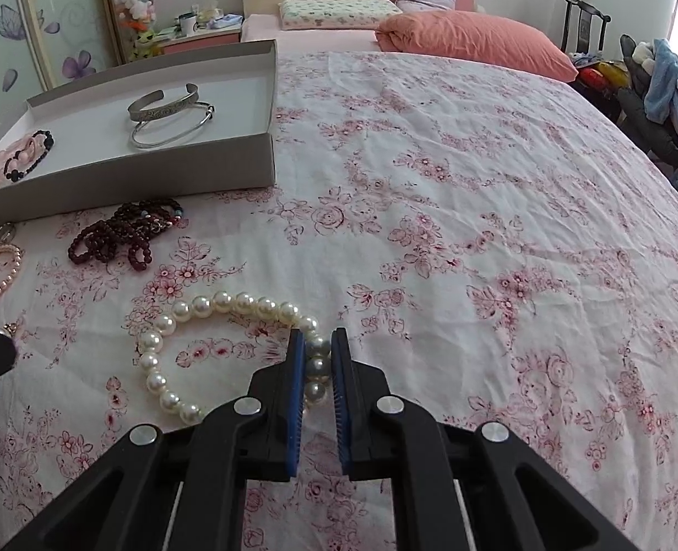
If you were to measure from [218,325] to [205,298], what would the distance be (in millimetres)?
13

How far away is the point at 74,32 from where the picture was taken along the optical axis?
3.261 ft

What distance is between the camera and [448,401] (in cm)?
11.9

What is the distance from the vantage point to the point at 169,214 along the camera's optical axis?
6.58 inches

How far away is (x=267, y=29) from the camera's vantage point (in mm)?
1356

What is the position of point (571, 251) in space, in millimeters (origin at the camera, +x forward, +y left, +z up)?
(168, -139, 12)

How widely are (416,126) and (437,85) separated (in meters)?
0.11

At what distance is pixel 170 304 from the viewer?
13.8 cm

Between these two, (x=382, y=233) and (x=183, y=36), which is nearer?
(x=382, y=233)

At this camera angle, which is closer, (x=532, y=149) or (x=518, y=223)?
(x=518, y=223)

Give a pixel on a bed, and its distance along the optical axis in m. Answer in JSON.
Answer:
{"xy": [319, 36], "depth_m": 1.271}

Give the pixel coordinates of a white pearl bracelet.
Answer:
(187, 316)

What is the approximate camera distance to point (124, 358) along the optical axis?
4.73 inches

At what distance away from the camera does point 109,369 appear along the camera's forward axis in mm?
116

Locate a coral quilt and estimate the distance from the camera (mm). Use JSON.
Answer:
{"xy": [473, 41], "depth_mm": 857}

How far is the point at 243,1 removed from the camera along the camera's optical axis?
1479 millimetres

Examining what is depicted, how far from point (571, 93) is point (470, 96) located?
0.24 metres

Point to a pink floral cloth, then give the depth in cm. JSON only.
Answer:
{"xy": [457, 206], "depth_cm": 18.3}

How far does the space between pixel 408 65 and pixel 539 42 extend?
1048 mm

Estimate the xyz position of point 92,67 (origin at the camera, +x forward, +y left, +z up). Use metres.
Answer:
(1.260, 1.377, 1.155)

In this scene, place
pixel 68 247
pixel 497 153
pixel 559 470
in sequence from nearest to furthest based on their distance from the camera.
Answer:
pixel 559 470 < pixel 68 247 < pixel 497 153
